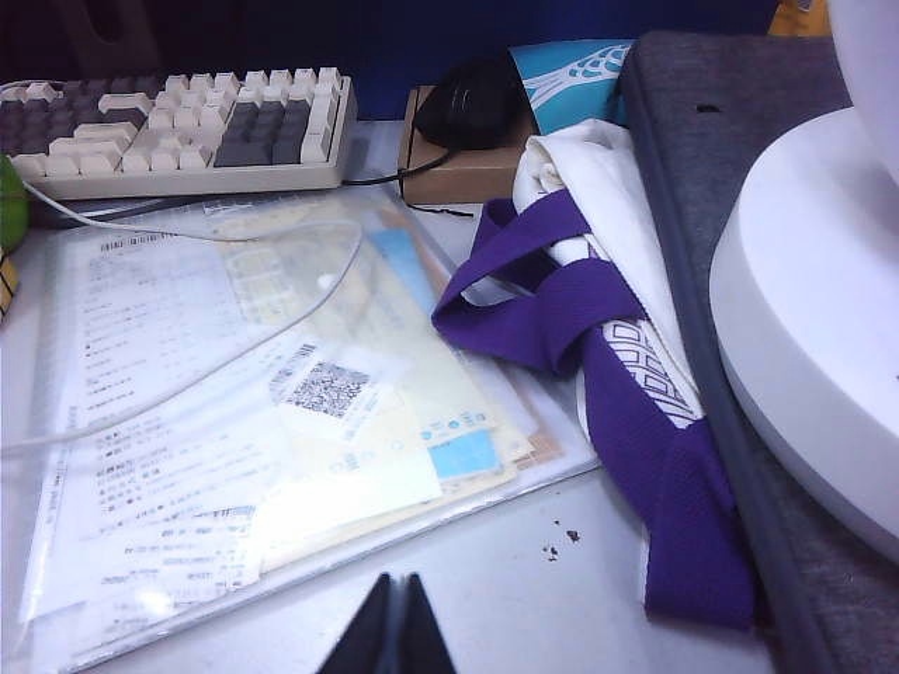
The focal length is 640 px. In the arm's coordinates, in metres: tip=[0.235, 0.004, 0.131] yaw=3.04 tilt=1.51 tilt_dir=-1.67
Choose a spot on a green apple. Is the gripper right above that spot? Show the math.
Green apple: pixel (14, 200)
Spot straight below the gripper: below the image
Offset right in the image ≈ -0.283 m
Offset up in the image ≈ 0.317 m
Image right, in the arm's axes = (cos(yaw), sin(yaw)) = (cos(3.04), sin(3.04)) = (-0.995, 0.101)
Image up, in the arm's axes = (-sin(yaw), cos(yaw)) = (-0.101, -0.995)
Move = offset right × image right + offset up × image up = -0.283 × (-0.995, 0.101) + 0.317 × (-0.101, -0.995) = (0.250, -0.344) m
Target = tip + move = (0.235, 0.004) + (0.250, -0.344) = (0.485, -0.340) m
Distance to move = √(0.250² + (-0.344)²) = 0.425 m
Lined up (within 0.02 m)? 0.425 ≥ 0.02, so no
